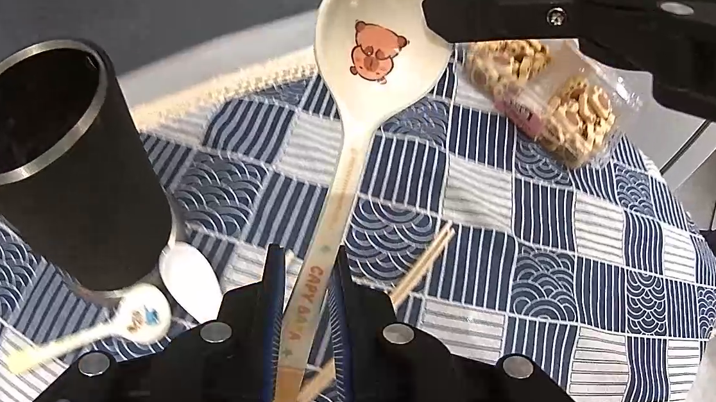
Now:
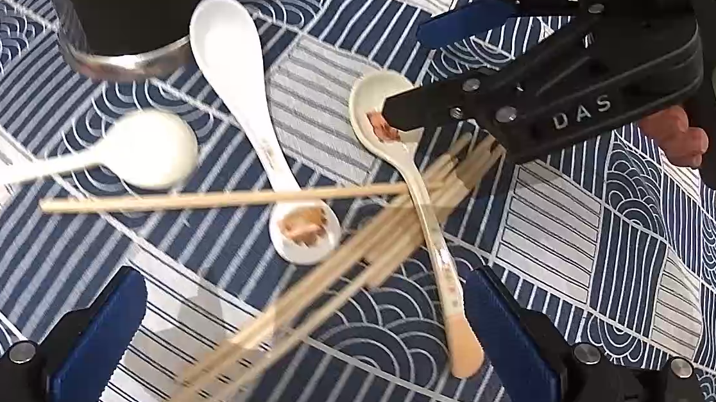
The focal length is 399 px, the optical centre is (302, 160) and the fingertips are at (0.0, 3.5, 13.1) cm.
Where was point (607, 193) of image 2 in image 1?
[512, 303]
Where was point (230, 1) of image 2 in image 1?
[178, 244]
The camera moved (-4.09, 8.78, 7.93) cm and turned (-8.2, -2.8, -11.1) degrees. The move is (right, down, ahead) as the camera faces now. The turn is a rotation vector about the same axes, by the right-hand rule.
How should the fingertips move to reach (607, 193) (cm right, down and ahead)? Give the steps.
Same point in image 1: (512, 303)
Lens distortion: too large to triangulate
Depth ~ 20.9 cm
Right of the camera ~ 20.6 cm
Down from the camera ~ 2.2 cm
Offset = (right, down, depth) - fingertips = (20.6, 2.2, 20.9) - (0.0, 3.5, 13.1) = (20.6, -1.3, 7.8) cm
Would the fingertips close on that exact spot? no
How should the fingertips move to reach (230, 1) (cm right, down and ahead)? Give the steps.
Same point in image 1: (178, 244)
Lens distortion: too large to triangulate
Depth ~ 19.5 cm
Right of the camera ~ -3.8 cm
Down from the camera ~ -8.3 cm
Offset = (right, down, depth) - fingertips = (-3.8, -8.3, 19.5) - (0.0, 3.5, 13.1) = (-3.8, -11.8, 6.4) cm
Would the fingertips close on that exact spot? no
